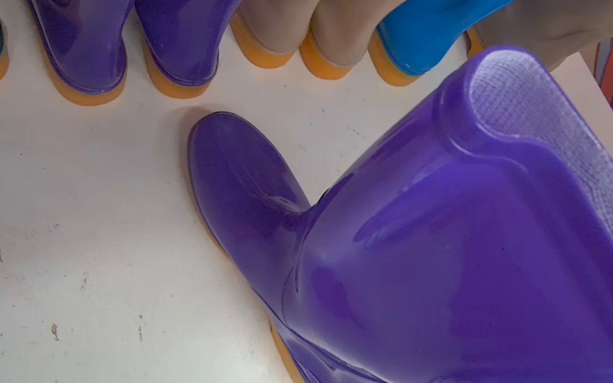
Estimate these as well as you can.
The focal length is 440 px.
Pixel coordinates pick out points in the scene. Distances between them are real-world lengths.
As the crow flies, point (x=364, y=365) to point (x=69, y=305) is 21.1 centimetres.
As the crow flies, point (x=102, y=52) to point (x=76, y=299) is 16.7 centimetres.
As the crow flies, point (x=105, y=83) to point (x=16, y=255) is 13.4 centimetres.
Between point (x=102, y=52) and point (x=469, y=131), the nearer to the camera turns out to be point (x=469, y=131).
